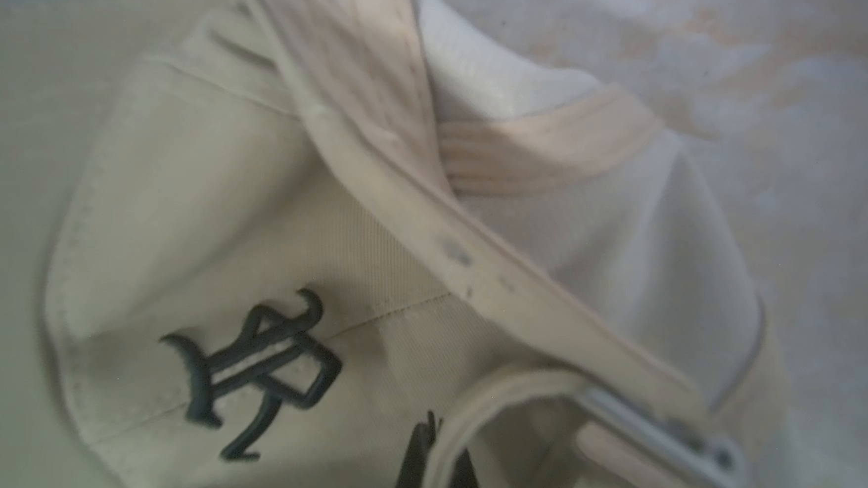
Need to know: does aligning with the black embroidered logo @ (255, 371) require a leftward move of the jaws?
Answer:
yes
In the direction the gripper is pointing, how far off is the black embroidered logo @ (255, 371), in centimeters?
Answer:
Approx. 1.7 cm.
